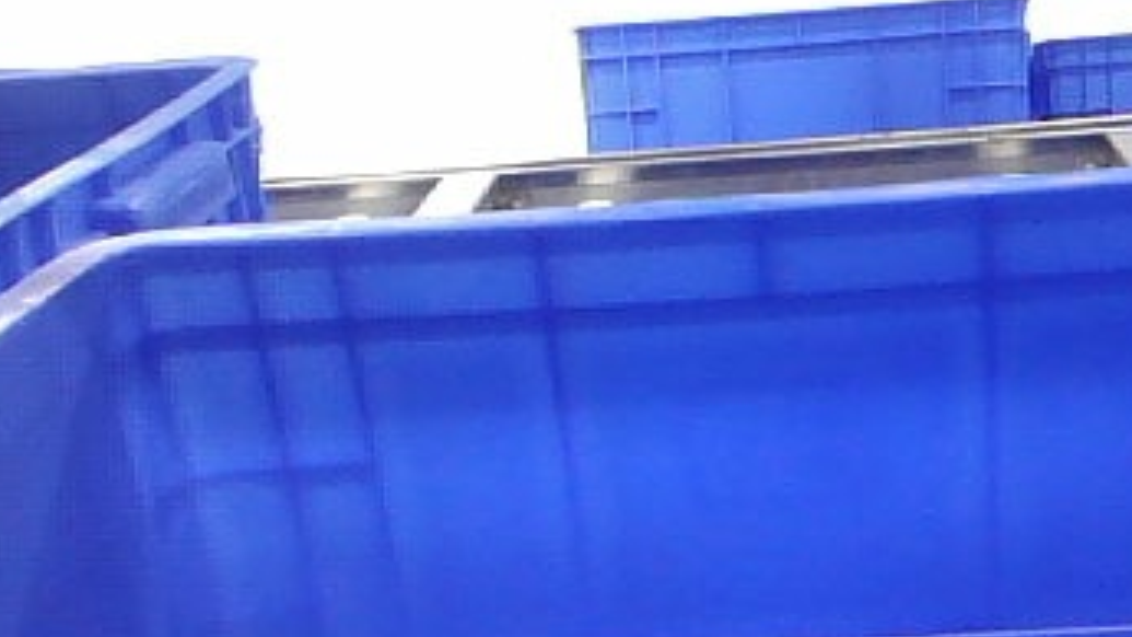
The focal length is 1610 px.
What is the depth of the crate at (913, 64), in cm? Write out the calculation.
Actual size ≈ 41.8 cm
Edges: (585, 90), (1024, 57)
Size in the image = sqrt((1024 - 585)^2 + (90 - 57)^2) = 440 px
Distance from the camera = focal length * actual size / size in the image = 1610 * 41.8 / 440 = 152.9 cm
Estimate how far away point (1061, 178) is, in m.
0.495
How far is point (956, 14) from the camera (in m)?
1.528
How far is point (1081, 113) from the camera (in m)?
1.885
